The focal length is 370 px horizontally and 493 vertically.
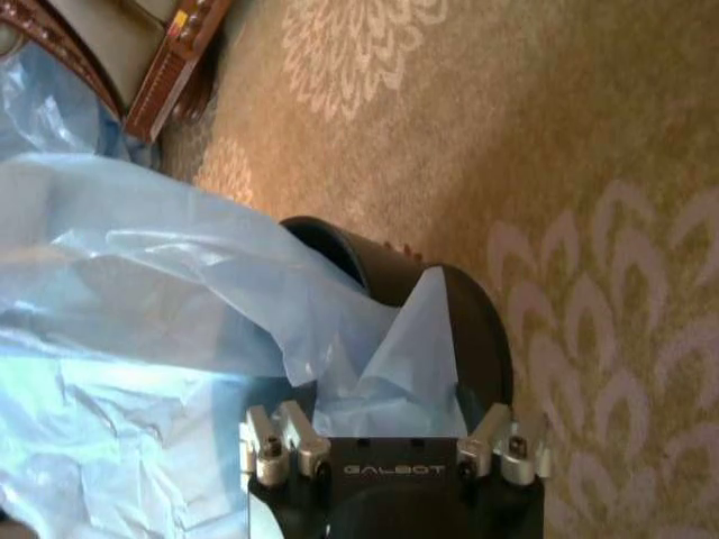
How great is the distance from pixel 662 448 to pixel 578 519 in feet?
0.318

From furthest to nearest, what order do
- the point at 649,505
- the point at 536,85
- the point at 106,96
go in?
the point at 106,96
the point at 536,85
the point at 649,505

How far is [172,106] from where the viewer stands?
93.9cm

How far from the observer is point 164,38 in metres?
0.828

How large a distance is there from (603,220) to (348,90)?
0.446 meters

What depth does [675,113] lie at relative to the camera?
36.7 centimetres

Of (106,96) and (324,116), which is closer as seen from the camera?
(324,116)

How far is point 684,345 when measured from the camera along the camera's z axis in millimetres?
346

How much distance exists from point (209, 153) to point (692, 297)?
993 mm

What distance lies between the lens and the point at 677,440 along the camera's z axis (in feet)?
1.122

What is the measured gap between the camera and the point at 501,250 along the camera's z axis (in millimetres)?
462

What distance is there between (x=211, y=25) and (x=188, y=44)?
0.218ft

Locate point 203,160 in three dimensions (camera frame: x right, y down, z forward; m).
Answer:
(-0.432, -0.237, 0.988)

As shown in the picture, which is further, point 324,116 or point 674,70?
point 324,116

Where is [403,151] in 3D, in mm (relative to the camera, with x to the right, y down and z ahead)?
(63, -148, 574)

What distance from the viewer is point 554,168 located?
0.433 m

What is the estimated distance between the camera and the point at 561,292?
41.4 cm

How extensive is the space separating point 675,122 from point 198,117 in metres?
1.053

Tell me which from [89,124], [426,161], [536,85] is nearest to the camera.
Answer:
[536,85]

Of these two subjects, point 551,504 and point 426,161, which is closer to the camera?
point 551,504

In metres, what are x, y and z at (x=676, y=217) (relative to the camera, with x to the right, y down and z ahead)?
(0.309, -0.044, 0.358)

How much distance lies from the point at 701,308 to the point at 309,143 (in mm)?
608

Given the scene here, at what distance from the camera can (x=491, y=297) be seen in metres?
0.464
